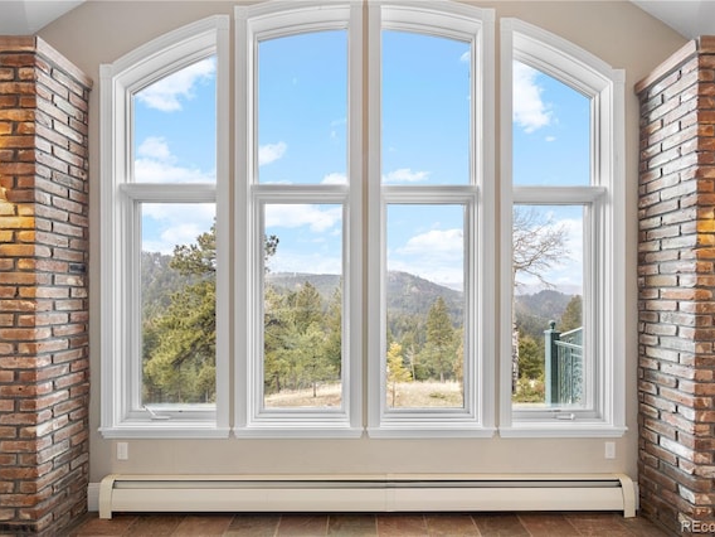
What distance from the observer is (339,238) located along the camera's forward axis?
3284 mm

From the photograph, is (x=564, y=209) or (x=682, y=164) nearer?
(x=682, y=164)

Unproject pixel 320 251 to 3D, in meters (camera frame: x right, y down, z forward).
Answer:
(-0.22, -0.10, 3.29)

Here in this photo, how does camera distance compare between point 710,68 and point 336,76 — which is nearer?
point 710,68

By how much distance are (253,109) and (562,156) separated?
1894mm

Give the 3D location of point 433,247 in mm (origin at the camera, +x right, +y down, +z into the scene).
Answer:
(461, -126, 3283)

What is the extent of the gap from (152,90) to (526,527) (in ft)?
10.9

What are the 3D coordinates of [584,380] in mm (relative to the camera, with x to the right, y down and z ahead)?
(1394, 683, 3326)

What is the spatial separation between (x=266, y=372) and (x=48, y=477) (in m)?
1.22

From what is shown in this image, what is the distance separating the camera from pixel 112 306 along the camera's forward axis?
10.4 feet

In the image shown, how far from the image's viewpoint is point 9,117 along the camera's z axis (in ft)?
8.81

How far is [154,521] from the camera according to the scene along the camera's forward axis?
9.91ft

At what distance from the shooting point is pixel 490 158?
10.4ft

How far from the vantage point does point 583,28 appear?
322cm

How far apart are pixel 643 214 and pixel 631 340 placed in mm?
744

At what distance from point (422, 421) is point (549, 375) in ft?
2.75

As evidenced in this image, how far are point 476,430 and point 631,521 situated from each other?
0.97 metres

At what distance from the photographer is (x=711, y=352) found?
2654 millimetres

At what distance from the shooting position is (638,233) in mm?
3203

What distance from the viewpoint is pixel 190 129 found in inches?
131

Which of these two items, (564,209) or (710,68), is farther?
(564,209)
